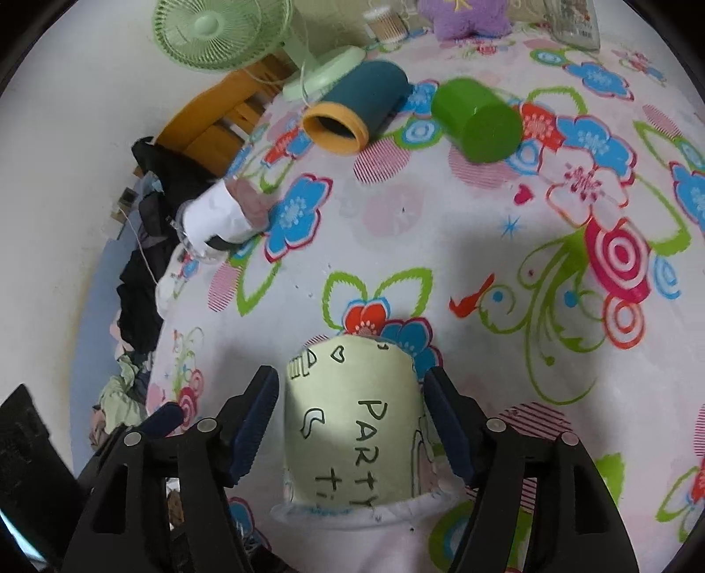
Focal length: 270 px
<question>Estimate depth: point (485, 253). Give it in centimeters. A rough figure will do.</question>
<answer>14 centimeters</answer>
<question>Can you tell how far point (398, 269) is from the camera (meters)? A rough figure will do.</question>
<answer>0.17 meters</answer>
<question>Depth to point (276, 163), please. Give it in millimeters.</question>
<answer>300 millimeters</answer>
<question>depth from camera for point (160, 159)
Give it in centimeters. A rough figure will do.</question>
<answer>64 centimeters</answer>
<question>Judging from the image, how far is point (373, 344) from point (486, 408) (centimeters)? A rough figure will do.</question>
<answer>7 centimeters</answer>
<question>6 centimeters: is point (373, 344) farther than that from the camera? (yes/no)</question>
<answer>yes</answer>
